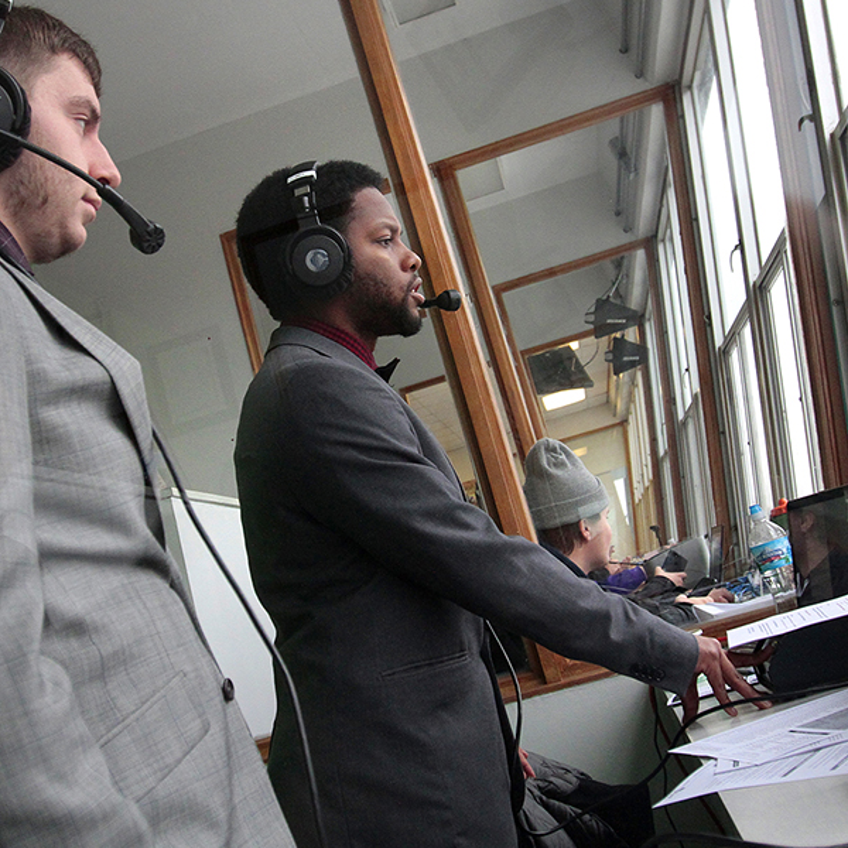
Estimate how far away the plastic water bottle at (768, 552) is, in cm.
227.9
